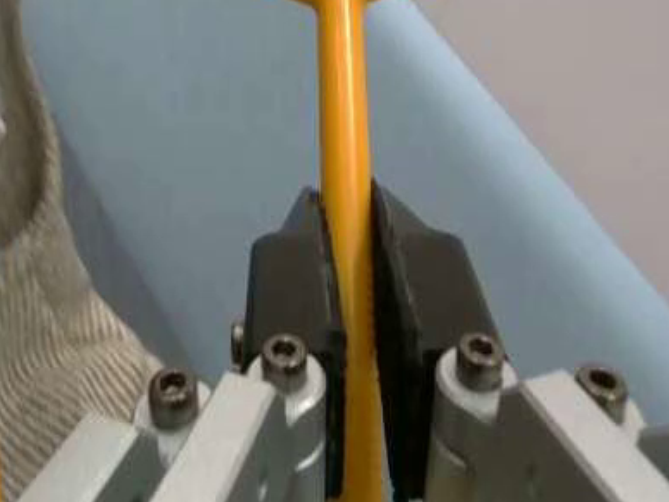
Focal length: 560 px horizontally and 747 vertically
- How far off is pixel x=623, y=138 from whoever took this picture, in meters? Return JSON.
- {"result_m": 0.62}
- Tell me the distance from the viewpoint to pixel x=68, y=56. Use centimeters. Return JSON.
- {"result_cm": 74}
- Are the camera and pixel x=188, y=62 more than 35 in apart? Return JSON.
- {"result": false}
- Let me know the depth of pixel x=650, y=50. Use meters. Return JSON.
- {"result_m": 0.60}
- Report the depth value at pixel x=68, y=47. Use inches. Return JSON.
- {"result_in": 29}
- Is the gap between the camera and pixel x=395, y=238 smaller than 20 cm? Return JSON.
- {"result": true}
